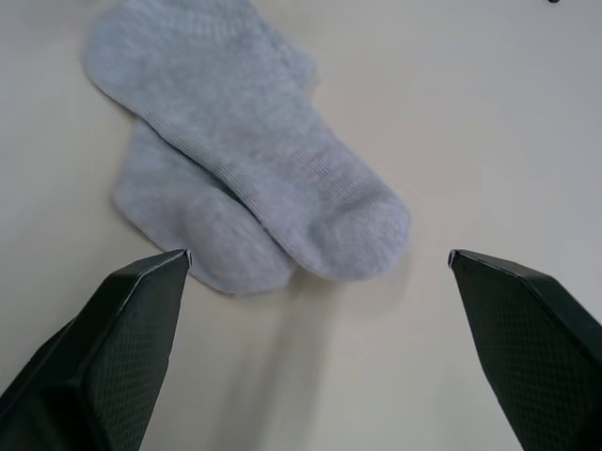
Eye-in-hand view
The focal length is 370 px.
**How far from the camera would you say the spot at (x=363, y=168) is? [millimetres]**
190

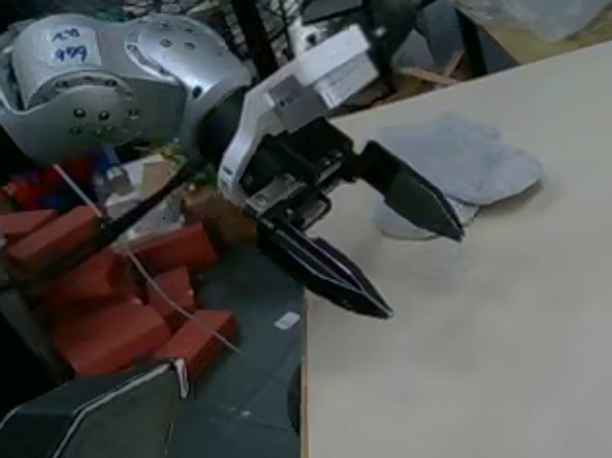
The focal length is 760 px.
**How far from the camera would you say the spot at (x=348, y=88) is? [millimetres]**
353

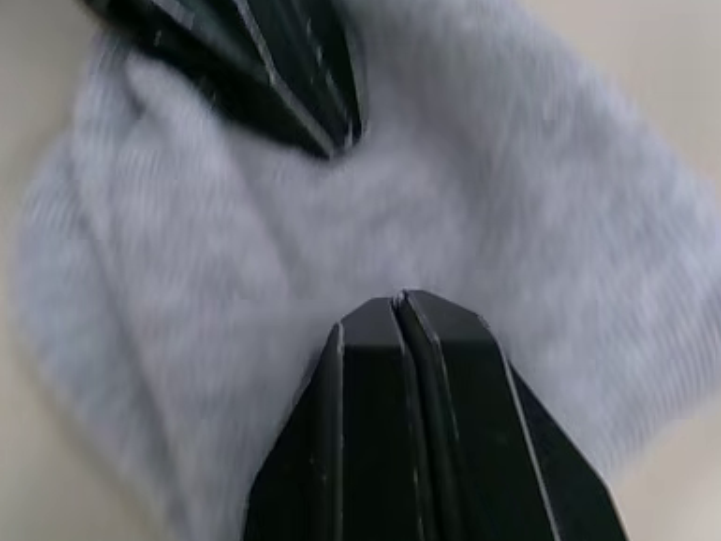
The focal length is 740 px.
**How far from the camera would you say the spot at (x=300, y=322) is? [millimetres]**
101

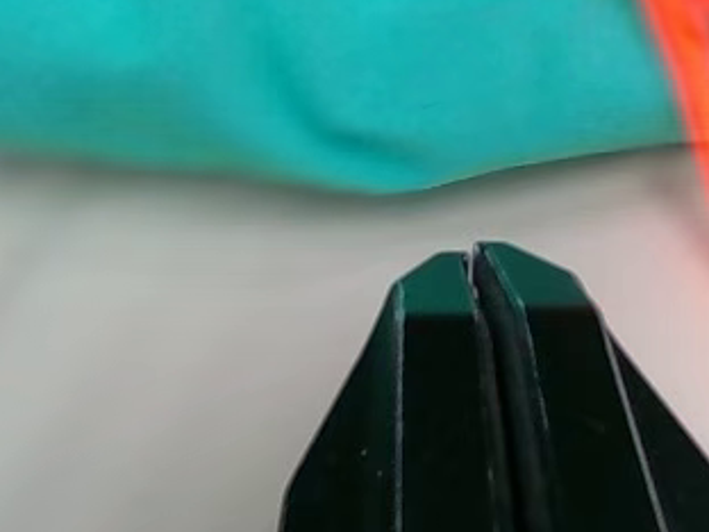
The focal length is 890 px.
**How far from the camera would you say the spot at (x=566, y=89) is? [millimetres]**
122

